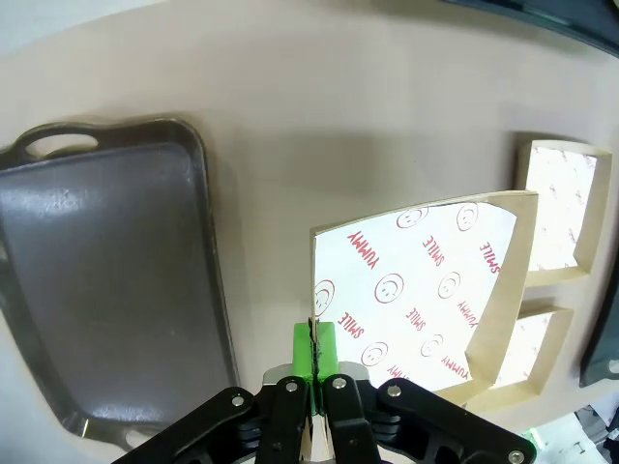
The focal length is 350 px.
[request] The box at (416, 291) is how far from pixel (124, 27)?
[reply] That's roughly 30.2 cm.
[request] Which is farther out, pixel (456, 432) or pixel (9, 183)?
[reply] Pixel (9, 183) is further away.
[request] closer one? pixel (146, 146) / the box at (416, 291)
[reply] Should be the box at (416, 291).
[request] How much further away from here is pixel (193, 406) than pixel (125, 199)?
[reply] Roughly 8.6 cm farther from the camera.
[request] What's the camera's distance to pixel (124, 27)?
[reply] Pixel (124, 27) sits about 23.2 cm away.
